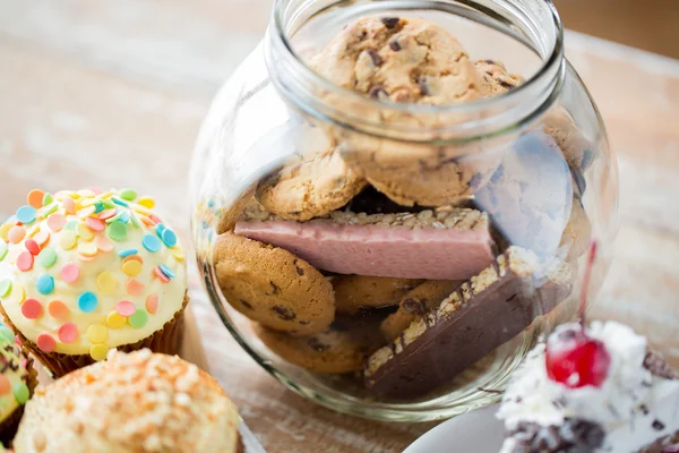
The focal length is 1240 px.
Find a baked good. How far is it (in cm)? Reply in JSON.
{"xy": [273, 285], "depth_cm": 45.7}
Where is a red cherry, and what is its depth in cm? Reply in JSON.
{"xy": [576, 359], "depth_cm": 39.2}
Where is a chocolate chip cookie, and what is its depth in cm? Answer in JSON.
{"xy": [327, 345], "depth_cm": 48.3}
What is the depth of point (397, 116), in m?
0.412
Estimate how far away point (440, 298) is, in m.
0.450
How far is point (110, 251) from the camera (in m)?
0.473
